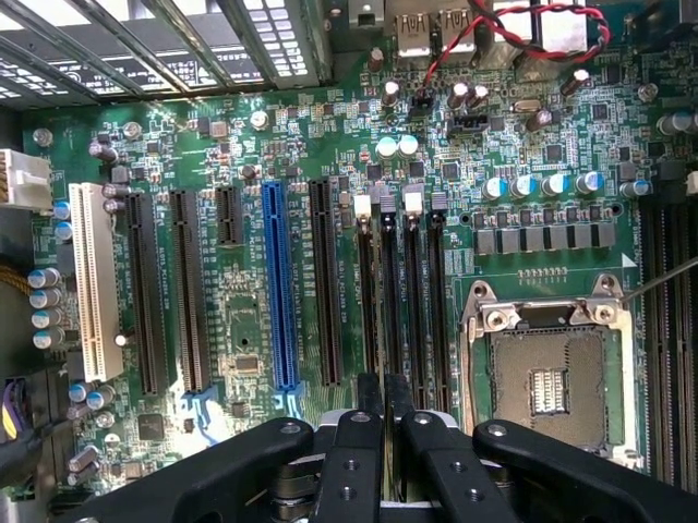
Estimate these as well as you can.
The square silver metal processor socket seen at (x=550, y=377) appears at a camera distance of 19 centimeters.
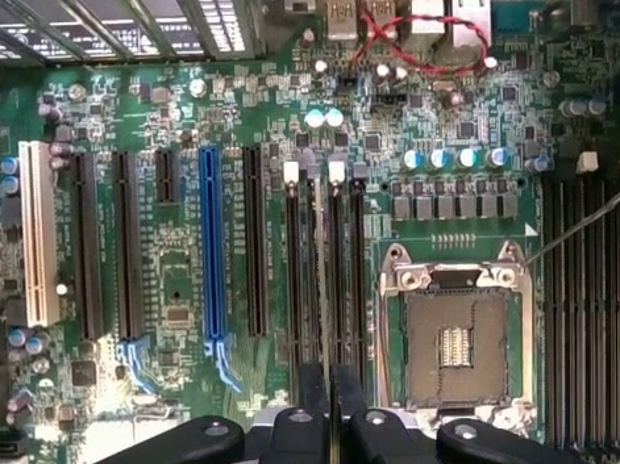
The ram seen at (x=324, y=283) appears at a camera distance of 25 centimeters.
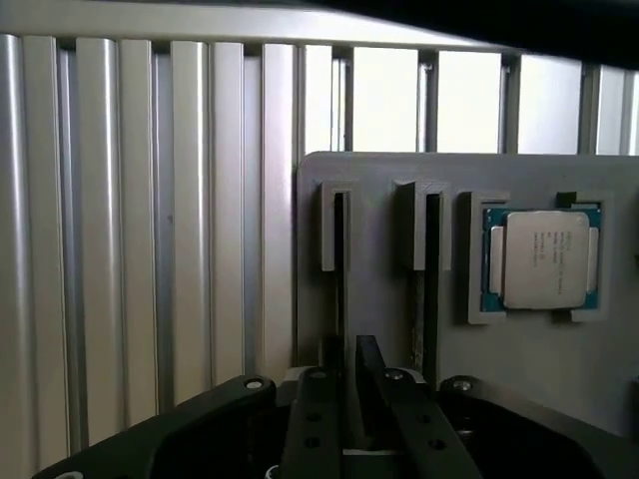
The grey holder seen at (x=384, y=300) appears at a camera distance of 18 centimeters.
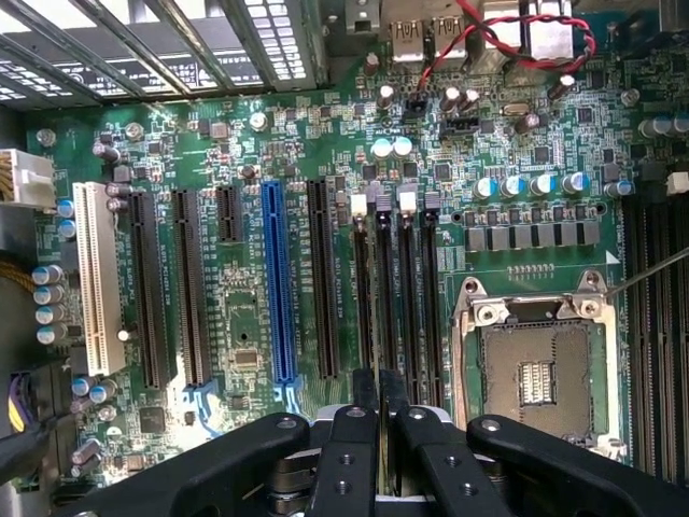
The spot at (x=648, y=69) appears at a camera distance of 19 centimeters.
